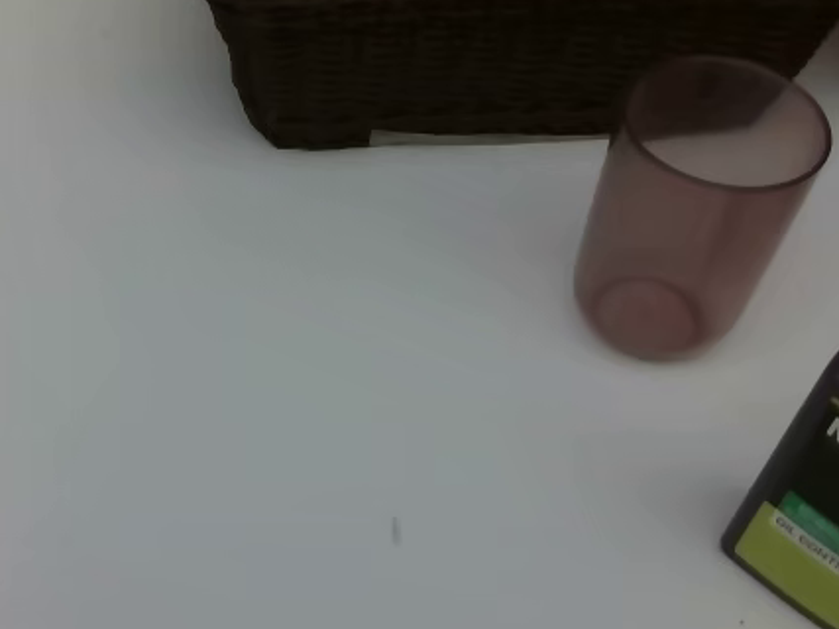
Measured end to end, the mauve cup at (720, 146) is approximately 116 millimetres.
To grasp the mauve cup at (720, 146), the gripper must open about 67 millimetres.
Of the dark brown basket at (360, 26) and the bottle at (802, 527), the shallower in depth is the bottle.
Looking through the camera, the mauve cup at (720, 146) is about 439 millimetres away.
